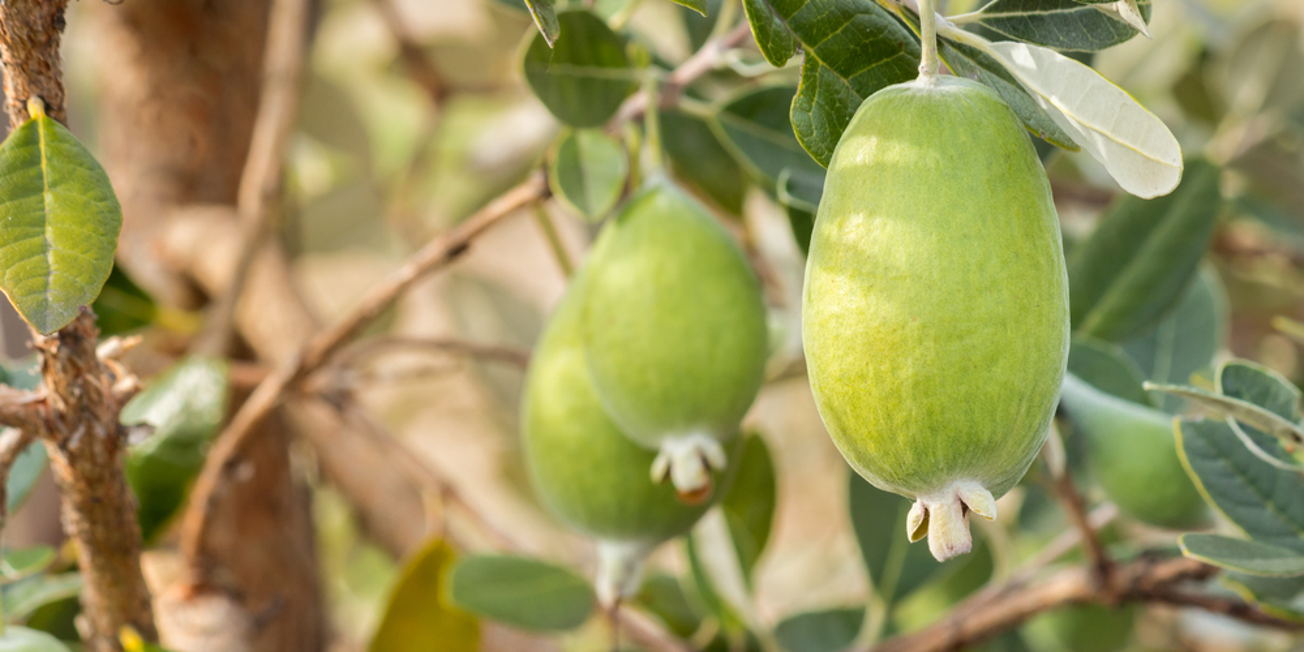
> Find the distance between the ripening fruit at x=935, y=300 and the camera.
The camera is separated from the ripening fruit at x=935, y=300 by 17.2 cm.
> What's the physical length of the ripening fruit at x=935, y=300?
At its longest, the ripening fruit at x=935, y=300 measures roughly 6.0 cm.
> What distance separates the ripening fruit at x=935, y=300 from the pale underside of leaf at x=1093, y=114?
A string stretched from the ripening fruit at x=935, y=300 to the pale underside of leaf at x=1093, y=114 would measure 3.4 cm.
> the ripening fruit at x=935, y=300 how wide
To fit around the ripening fruit at x=935, y=300, the fingers should spread 3.3 cm.
